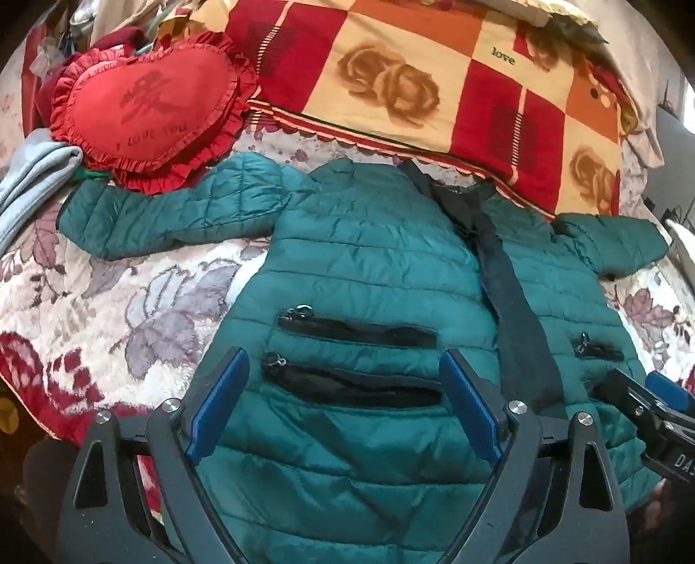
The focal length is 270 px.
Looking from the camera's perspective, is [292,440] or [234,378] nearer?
[234,378]

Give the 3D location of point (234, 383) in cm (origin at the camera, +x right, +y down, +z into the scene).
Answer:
(-4.1, 3.7, 8.9)

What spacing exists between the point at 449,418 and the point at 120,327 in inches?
11.52

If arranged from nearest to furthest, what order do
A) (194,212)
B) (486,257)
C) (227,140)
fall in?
(486,257), (194,212), (227,140)

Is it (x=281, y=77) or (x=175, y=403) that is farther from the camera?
(x=281, y=77)

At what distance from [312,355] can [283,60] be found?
52.8 cm

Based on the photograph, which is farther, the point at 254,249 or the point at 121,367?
the point at 254,249

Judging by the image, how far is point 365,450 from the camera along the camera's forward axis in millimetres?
122

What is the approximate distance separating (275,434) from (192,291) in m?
0.156

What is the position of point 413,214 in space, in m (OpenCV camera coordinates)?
(0.085, -0.085, 0.314)

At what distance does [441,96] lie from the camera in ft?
1.293

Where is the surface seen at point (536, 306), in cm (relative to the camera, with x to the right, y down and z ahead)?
(18.5, 2.1, 21.0)

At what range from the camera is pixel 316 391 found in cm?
15.3

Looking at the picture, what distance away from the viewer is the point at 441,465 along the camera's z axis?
0.113 meters

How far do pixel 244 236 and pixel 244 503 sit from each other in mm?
255

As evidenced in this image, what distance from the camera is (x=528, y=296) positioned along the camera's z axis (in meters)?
0.219

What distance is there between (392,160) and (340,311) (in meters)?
0.355

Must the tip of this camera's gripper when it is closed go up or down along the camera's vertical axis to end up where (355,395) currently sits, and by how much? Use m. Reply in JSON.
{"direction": "down", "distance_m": 0.031}

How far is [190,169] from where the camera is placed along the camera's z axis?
1.311 ft

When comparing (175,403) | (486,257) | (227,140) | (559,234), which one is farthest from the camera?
(227,140)

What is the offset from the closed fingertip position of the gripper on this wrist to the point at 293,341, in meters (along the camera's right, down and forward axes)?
(-0.034, 0.004, 0.046)

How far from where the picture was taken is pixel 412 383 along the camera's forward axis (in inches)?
6.12

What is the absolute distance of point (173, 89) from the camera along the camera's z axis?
1.036 feet

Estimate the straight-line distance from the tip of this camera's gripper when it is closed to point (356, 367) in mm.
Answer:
40

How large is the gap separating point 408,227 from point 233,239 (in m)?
0.195

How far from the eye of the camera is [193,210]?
11.35 inches

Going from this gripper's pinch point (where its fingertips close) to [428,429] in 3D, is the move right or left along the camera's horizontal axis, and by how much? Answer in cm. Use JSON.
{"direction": "right", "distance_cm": 4.7}
